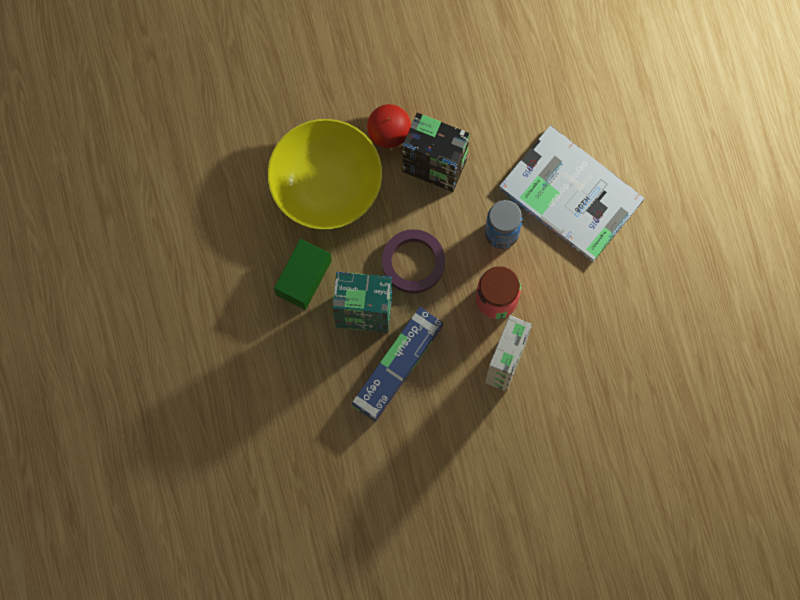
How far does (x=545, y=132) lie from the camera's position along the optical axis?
3405 mm

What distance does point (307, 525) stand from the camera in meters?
3.28

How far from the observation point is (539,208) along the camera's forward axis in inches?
132.92

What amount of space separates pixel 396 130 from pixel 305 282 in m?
0.31

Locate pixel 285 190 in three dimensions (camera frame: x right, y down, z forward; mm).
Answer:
(-199, -191, 3385)

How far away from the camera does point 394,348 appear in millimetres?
3305

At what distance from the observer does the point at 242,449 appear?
3310 mm

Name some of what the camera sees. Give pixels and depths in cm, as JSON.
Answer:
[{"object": "book", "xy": [571, 193], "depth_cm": 338.2}]

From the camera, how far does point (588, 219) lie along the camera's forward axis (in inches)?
132.74

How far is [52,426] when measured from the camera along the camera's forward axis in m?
3.32

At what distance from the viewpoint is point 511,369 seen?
3.17 m

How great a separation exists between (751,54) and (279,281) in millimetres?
936

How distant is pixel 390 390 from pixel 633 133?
63.4 cm

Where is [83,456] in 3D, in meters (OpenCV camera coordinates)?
(-0.539, 0.266, 3.309)

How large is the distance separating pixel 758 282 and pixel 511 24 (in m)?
0.63
